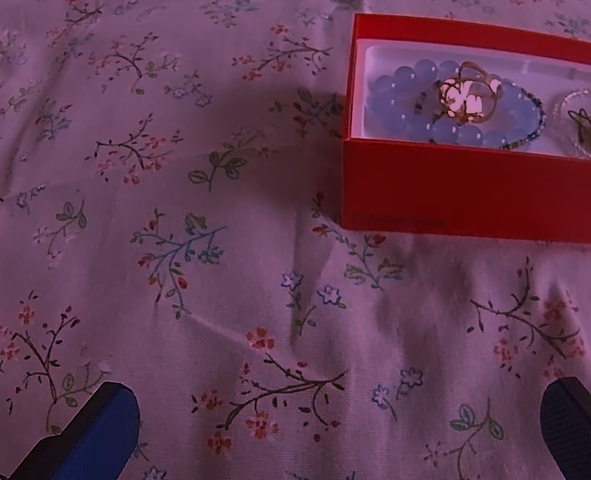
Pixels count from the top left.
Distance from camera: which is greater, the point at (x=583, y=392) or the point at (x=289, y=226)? point at (x=289, y=226)
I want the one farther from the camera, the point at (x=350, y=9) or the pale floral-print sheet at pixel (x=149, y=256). point at (x=350, y=9)
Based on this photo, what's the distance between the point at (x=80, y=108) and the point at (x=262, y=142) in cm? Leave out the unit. 13.4
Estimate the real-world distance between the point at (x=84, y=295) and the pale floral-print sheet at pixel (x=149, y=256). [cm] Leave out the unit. 3.7
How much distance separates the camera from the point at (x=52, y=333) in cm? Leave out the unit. 19.3
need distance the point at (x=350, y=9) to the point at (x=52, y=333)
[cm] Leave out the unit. 27.0
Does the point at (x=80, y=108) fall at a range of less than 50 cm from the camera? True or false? True
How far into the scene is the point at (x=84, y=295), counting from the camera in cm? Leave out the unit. 20.3
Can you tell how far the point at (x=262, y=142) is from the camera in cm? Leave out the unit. 23.7
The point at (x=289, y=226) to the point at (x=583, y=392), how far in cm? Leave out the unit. 14.6
